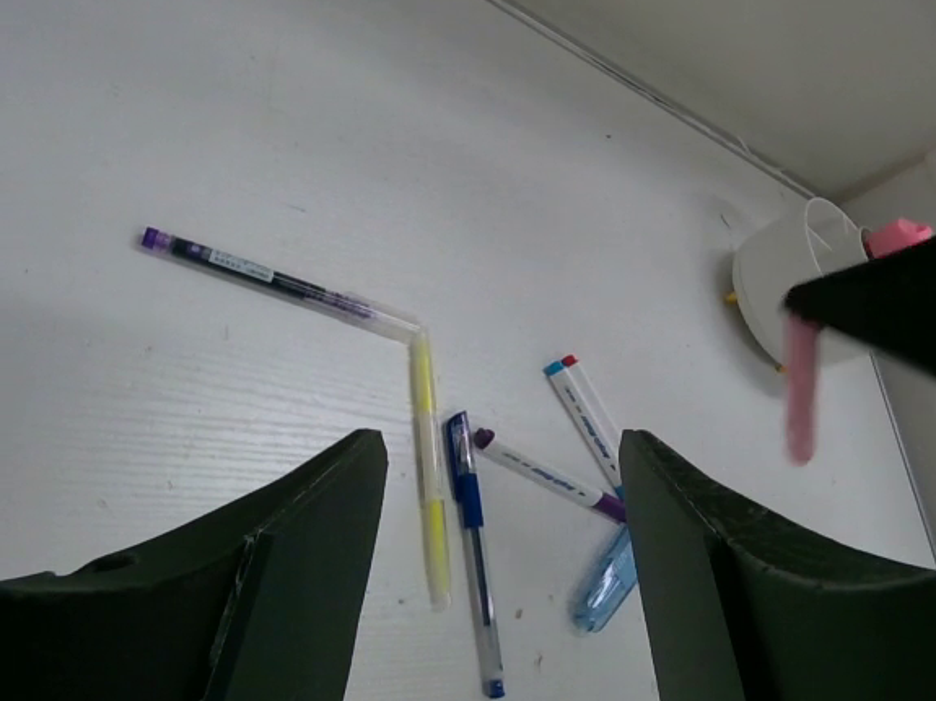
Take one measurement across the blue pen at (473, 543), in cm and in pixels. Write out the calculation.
Actual size ≈ 14.7 cm
Edges: (454, 414), (496, 698)
Size in pixels = sqrt((496 - 454)^2 + (698 - 414)^2) = 287 px
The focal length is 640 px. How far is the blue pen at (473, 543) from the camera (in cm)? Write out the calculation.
Distance = focal length * actual size / size in pixels = 640 * 14.7 / 287 = 32.8 cm
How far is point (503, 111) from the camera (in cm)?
49.8
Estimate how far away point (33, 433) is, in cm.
24.1
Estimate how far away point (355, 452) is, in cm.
12.5
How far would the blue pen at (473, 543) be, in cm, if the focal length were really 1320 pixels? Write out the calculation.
Distance = focal length * actual size / size in pixels = 1320 * 14.7 / 287 = 67.6 cm
